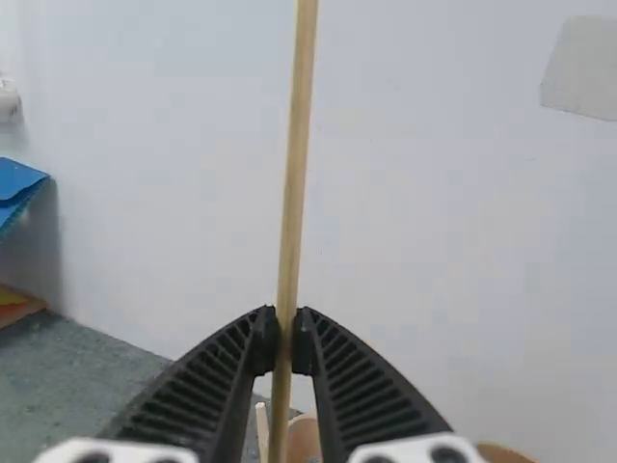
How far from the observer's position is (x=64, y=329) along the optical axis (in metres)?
0.522

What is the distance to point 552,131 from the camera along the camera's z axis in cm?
30.2

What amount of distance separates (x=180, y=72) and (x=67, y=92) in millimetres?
137

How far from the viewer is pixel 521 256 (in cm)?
33.6

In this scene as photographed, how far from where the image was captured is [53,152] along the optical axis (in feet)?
1.519

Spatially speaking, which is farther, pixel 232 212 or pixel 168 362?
pixel 168 362

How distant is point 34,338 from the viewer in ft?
1.644

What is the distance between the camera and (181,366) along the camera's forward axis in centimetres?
9.6

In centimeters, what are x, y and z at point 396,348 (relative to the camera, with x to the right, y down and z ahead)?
(7.2, 10.7, 39.9)

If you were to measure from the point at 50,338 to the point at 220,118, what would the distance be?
0.340 metres

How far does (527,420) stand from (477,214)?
0.622 feet

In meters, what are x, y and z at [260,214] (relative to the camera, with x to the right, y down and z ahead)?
(-0.053, -0.016, 0.402)

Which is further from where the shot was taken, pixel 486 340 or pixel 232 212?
pixel 232 212

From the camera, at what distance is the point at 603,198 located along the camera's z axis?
0.305m

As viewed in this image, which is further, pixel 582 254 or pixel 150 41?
pixel 150 41

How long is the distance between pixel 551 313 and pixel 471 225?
0.307ft

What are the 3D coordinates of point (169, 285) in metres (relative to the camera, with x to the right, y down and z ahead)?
(-0.161, 0.058, 0.470)

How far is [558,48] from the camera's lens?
11.23 inches

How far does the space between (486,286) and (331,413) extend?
0.297 m

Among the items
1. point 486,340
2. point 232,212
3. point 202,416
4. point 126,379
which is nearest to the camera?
point 202,416

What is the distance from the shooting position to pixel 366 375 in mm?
96

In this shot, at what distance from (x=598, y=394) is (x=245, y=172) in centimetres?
34.8

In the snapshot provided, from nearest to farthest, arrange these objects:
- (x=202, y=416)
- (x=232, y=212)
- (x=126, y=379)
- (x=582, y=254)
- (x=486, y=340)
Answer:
(x=202, y=416), (x=582, y=254), (x=486, y=340), (x=232, y=212), (x=126, y=379)
